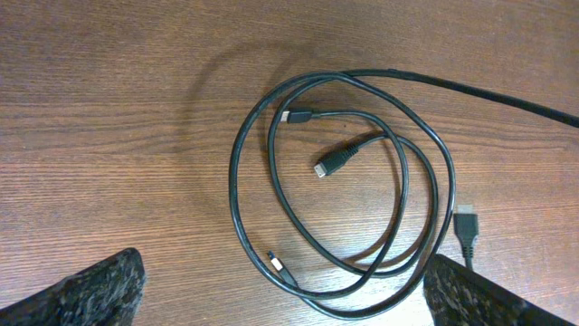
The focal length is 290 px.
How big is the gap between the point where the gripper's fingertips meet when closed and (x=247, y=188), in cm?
14.8

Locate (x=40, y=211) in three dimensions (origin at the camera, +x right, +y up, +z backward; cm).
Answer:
(-16.5, -3.2, -19.1)

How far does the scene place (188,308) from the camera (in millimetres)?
221

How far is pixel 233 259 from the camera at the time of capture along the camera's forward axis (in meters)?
0.233

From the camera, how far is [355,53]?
0.902 feet

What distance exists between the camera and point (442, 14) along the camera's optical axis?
31.3 centimetres

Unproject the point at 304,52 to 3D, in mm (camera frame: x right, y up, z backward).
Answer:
(12, 98, -258)

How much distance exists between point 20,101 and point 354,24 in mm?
267

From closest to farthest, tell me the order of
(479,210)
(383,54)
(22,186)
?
(22,186) < (383,54) < (479,210)

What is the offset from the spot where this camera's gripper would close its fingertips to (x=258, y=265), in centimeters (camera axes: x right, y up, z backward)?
(-2.3, -4.2, -12.3)

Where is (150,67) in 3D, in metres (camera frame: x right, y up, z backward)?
(-0.103, 0.071, -0.216)

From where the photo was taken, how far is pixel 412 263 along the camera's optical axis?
11.34 inches

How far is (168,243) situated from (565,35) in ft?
1.745

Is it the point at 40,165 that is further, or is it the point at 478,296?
the point at 40,165

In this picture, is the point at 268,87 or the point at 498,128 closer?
the point at 268,87

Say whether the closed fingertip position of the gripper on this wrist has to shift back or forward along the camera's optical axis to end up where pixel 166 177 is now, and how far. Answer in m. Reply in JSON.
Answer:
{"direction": "forward", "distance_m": 0.123}

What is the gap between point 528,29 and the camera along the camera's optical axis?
35.9 cm

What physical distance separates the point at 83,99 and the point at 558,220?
526mm

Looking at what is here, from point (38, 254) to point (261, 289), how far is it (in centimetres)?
15.7

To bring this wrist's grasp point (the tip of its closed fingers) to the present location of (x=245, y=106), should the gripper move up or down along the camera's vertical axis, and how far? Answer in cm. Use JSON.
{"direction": "up", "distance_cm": 8.0}

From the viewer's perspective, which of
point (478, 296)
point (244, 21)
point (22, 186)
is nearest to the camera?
point (478, 296)

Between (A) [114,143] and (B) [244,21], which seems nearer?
(A) [114,143]

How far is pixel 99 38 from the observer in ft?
0.673

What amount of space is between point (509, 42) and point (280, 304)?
1.283 ft

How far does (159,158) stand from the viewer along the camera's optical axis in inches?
8.54

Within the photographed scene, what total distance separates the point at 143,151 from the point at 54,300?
167mm

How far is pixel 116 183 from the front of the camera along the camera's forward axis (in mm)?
207
